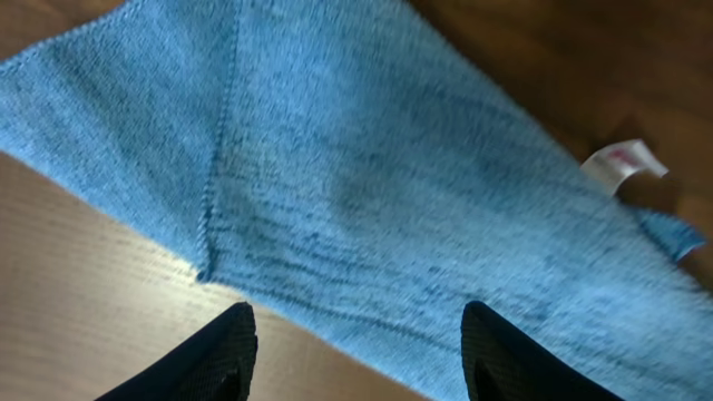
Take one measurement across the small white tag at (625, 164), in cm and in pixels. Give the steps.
Physical span ≈ 2.7 cm
Endpoints: (591, 178), (651, 154)
Apparent span = √((651 - 591)² + (178 - 154)²) = 65 px
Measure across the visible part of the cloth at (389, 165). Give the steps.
Physical span ≈ 13.5 cm
Endpoints: (306, 327), (450, 47)
Apparent span = √((450 - 306)² + (327 - 47)²) = 315 px
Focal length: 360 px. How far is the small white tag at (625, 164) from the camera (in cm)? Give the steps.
Depth = focal length · physical span / apparent span = 360 · 2.7 / 65 = 15.0 cm
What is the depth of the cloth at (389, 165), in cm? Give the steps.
Depth = focal length · physical span / apparent span = 360 · 13.5 / 315 = 15.4 cm
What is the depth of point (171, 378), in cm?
5.9
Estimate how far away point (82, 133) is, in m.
0.137
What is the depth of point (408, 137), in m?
0.145
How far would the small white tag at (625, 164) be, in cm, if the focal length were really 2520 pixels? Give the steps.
Depth = focal length · physical span / apparent span = 2520 · 2.7 / 65 = 104.7 cm
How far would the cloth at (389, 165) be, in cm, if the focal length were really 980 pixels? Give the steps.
Depth = focal length · physical span / apparent span = 980 · 13.5 / 315 = 42.0 cm
